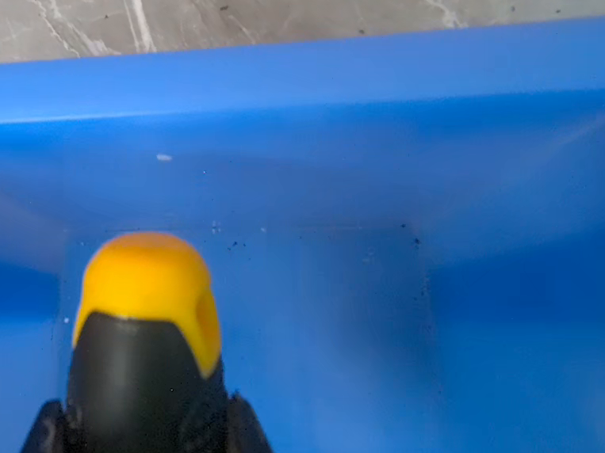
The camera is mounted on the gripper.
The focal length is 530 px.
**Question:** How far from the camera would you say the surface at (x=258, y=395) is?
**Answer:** The picture puts the surface at (x=258, y=395) at a depth of 19.1 cm.

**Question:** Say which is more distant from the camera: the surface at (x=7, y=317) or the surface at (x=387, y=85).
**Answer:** Of the surface at (x=7, y=317) and the surface at (x=387, y=85), the more distant from the viewpoint is the surface at (x=7, y=317).

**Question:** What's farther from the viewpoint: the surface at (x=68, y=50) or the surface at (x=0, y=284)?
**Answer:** For the surface at (x=68, y=50) versus the surface at (x=0, y=284), the deeper object is the surface at (x=68, y=50).

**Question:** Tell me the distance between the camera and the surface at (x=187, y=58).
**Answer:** Judging by eye, the surface at (x=187, y=58) is 9.0 cm from the camera.

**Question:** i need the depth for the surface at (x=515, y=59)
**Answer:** The surface at (x=515, y=59) has a depth from the camera of 9.6 cm.

